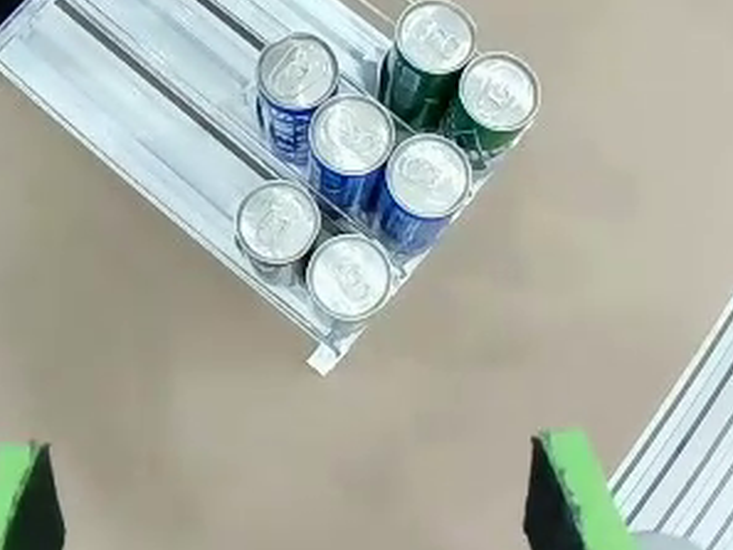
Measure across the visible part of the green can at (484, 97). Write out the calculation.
True span ~ 5.0 cm
Endpoints: (463, 76), (520, 134)
Apparent span = sqrt((520 - 463)**2 + (134 - 76)**2) = 81 px
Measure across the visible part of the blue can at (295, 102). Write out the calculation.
True span ~ 4.0 cm
Endpoints: (260, 102), (324, 102)
Apparent span = 324 - 260 = 64 px
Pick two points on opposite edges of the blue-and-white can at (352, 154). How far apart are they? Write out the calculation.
True span ~ 4.6 cm
Endpoints: (312, 154), (388, 154)
Apparent span = 388 - 312 = 76 px
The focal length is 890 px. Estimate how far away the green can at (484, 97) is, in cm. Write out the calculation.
Depth = focal length * true span / apparent span = 890 * 5.0 / 81 = 54.9 cm
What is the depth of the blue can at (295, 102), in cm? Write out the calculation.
Depth = focal length * true span / apparent span = 890 * 4.0 / 64 = 55.6 cm
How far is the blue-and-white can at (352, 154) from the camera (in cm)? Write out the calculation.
Depth = focal length * true span / apparent span = 890 * 4.6 / 76 = 53.9 cm
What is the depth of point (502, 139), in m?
0.547
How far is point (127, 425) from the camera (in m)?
0.628
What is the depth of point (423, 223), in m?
0.536
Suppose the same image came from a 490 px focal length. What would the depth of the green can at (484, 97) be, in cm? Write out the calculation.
Depth = focal length * true span / apparent span = 490 * 5.0 / 81 = 30.2 cm
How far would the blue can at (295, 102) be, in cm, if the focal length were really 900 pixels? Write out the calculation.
Depth = focal length * true span / apparent span = 900 * 4.0 / 64 = 56.2 cm
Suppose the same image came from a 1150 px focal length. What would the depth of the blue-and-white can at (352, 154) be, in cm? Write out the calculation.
Depth = focal length * true span / apparent span = 1150 * 4.6 / 76 = 69.6 cm
